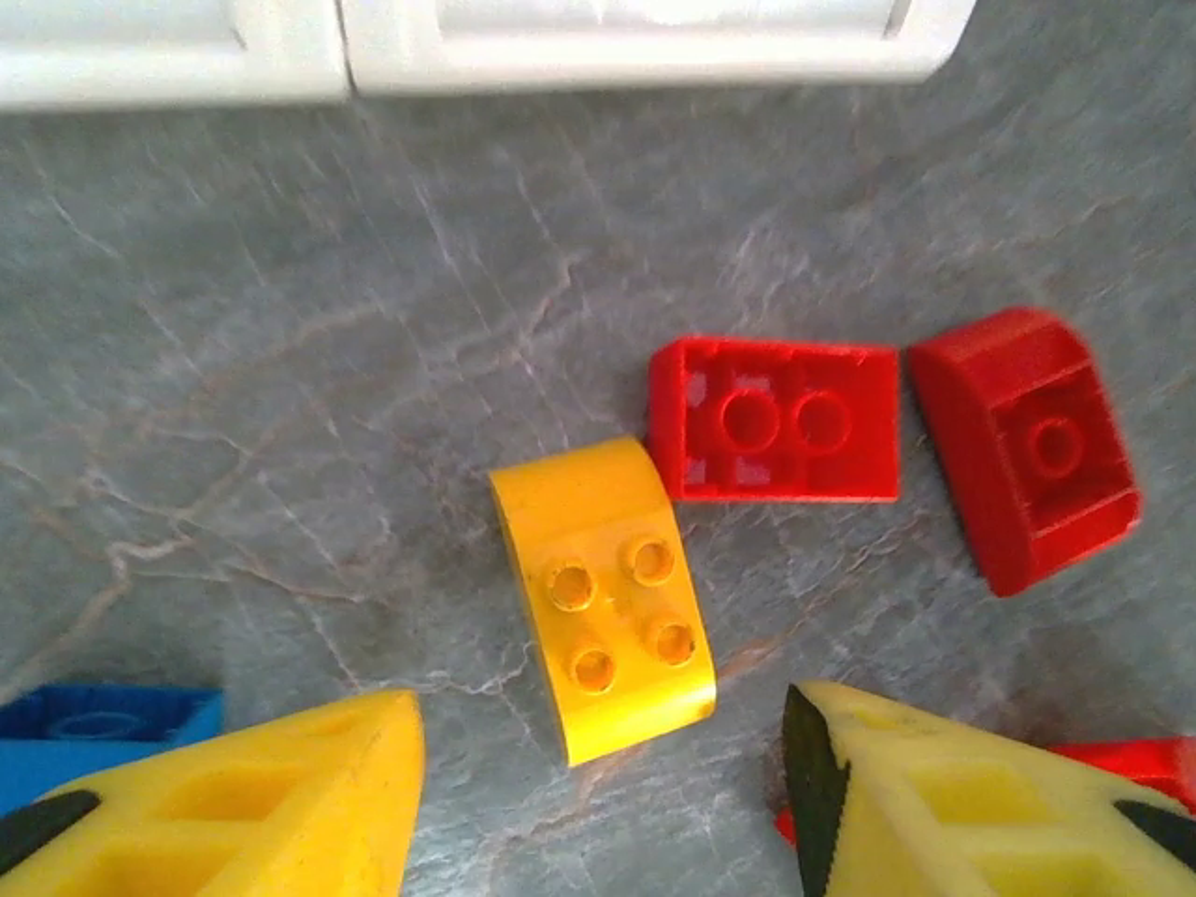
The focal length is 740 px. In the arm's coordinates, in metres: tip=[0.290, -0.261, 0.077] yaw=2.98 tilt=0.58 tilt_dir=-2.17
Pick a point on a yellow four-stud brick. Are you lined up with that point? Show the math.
Yellow four-stud brick: pixel (600, 598)
Spot straight below the gripper: (536, 654)
Offset right in the picture ≈ 0.012 m
Offset up in the picture ≈ 0.010 m
Picture right, in the arm's axes = (cos(yaw), sin(yaw)) = (cos(2.98), sin(2.98)) = (-0.987, 0.161)
Picture up, in the arm's axes = (-sin(yaw), cos(yaw)) = (-0.161, -0.987)
Move = offset right × picture right + offset up × picture up = 0.012 × (-0.987, 0.161) + 0.010 × (-0.161, -0.987) = (-0.013, -0.008) m
Target = tip + move = (0.290, -0.261) + (-0.013, -0.008) = (0.277, -0.269) m
Distance to move = √((-0.013)² + (-0.008)²) = 0.015 m
Lined up (within 0.02 m)? 0.015 < 0.02, so yes
